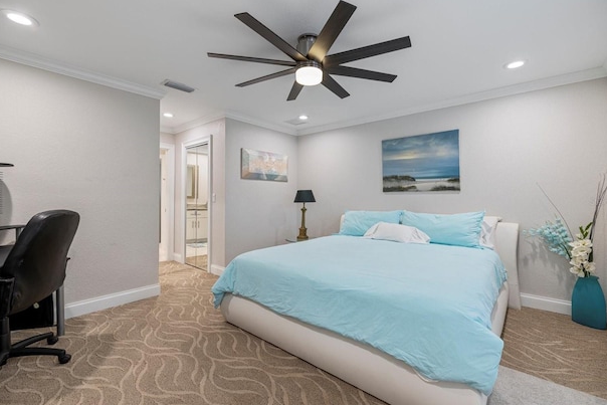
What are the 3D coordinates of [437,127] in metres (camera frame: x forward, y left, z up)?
(3.74, -1.82, 1.02)

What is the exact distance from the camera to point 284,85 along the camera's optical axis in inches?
128

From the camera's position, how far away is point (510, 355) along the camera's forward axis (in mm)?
2150

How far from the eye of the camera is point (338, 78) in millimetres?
3076

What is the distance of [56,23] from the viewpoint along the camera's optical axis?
211cm

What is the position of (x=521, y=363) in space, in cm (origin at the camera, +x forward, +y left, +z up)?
(204, -161, -119)

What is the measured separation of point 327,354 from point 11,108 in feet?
11.2

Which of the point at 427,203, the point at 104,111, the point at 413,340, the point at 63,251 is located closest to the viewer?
the point at 413,340

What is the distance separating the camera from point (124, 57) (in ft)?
8.59

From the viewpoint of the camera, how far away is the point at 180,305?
3151 millimetres

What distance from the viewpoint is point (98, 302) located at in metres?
2.98

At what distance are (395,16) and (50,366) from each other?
3.51 meters

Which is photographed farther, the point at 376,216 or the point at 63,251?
the point at 376,216

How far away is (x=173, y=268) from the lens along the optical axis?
4698mm

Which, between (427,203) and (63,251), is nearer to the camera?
(63,251)

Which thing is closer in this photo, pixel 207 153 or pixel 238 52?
pixel 238 52

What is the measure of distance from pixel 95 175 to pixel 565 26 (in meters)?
4.42

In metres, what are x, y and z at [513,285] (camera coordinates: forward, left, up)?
(3.04, -2.31, -0.92)

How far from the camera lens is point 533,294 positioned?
10.1 feet

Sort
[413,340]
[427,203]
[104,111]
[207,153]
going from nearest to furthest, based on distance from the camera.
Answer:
[413,340]
[104,111]
[427,203]
[207,153]

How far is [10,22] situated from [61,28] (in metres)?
0.33

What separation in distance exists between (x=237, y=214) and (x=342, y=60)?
115 inches

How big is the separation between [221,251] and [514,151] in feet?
13.4
